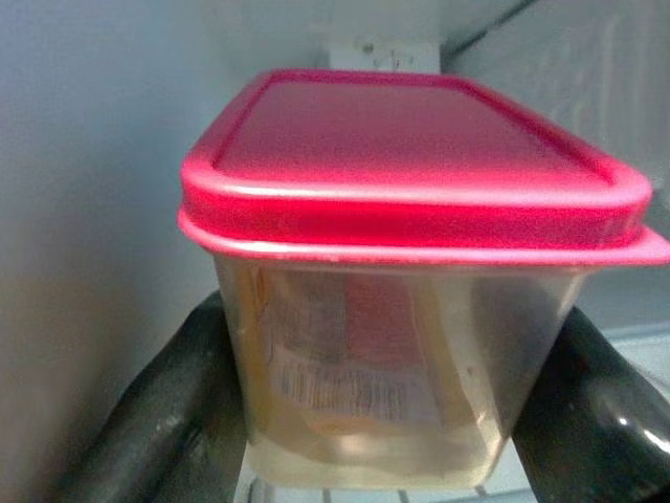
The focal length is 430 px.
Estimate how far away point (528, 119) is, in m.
0.09
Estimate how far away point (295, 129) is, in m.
0.08
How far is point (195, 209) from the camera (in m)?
0.06
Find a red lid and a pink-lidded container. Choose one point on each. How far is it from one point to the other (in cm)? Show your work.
Red lid: at (325, 167), depth ~ 5.9 cm
Pink-lidded container: at (405, 231), depth ~ 5.3 cm
Gap across the image ~ 1.4 cm
Depth gap = 5.9 - 5.3 = 0.6 cm
Total distance = sqrt(gap across the image**2 + depth gap**2) = sqrt(1.4**2 + 0.6**2) = 1.5 cm
